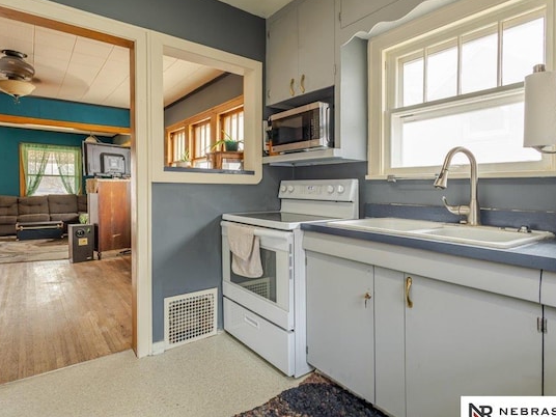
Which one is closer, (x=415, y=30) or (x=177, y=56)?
(x=415, y=30)

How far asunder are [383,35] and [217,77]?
2645 mm

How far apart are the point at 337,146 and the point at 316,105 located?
313 mm

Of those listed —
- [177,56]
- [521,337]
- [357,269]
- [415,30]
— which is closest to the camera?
[521,337]

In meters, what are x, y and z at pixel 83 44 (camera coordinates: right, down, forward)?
(-2.02, -1.71, 3.37)

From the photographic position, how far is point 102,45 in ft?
11.1

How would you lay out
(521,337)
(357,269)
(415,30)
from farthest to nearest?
(415,30) > (357,269) > (521,337)

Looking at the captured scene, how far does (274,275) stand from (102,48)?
3153mm

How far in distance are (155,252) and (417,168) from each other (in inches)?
69.9

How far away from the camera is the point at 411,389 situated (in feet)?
4.85

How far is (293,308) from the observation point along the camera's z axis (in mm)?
1943

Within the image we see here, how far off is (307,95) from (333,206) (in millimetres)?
837

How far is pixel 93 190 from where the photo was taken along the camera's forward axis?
5.16 meters

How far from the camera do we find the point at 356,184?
7.69 ft

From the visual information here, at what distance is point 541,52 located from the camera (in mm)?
1636

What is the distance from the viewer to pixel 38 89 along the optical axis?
4945mm

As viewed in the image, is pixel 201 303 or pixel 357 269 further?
pixel 201 303

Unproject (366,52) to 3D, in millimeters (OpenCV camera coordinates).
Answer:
(588, -1044, 2302)

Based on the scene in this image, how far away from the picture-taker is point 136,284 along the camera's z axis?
220 cm

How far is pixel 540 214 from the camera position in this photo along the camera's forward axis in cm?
160

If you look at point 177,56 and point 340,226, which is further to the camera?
point 177,56

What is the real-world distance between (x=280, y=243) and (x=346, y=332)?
0.59 metres

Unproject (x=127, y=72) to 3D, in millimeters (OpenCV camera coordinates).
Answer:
(-1973, -1779, 4282)
